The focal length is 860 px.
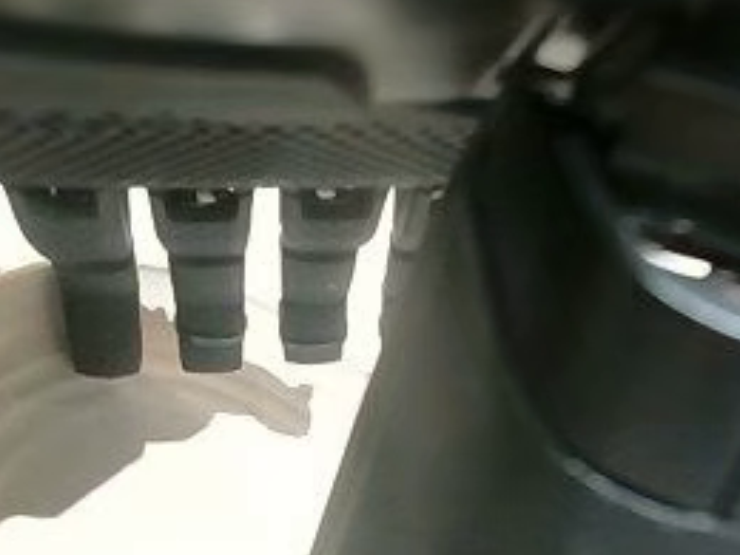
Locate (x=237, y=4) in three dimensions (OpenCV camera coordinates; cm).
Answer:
(-0.8, -1.6, 5.5)

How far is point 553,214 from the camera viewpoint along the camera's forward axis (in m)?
0.052

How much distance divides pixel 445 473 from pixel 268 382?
5.66 inches

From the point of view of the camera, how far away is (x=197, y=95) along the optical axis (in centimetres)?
6.7

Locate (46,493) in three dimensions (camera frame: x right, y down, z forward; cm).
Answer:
(-6.1, 4.1, 15.7)

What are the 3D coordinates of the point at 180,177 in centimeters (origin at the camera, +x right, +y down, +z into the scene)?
(-1.8, -0.9, 8.3)

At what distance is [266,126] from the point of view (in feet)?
0.239

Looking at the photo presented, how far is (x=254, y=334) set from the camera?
177 mm

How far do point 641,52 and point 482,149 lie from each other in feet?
0.035

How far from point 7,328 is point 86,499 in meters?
0.038

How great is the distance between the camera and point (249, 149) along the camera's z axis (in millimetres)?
77

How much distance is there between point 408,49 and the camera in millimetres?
60

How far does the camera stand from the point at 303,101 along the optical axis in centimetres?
6.8

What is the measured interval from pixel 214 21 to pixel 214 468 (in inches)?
5.71

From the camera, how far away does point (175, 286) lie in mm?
135

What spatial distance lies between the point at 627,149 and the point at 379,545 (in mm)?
29

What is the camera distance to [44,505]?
15.5 centimetres
